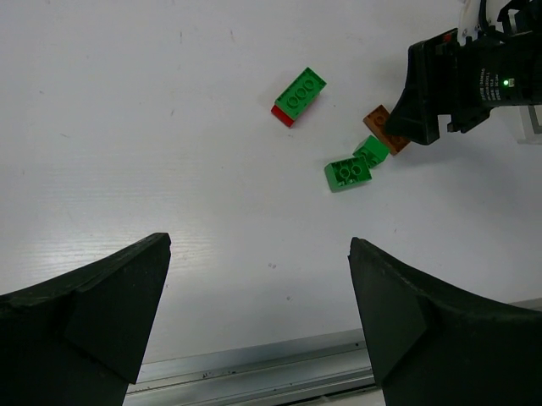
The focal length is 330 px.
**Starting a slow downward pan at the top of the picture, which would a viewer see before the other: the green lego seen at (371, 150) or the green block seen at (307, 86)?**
the green block

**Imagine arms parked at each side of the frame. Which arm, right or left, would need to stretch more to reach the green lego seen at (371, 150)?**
left

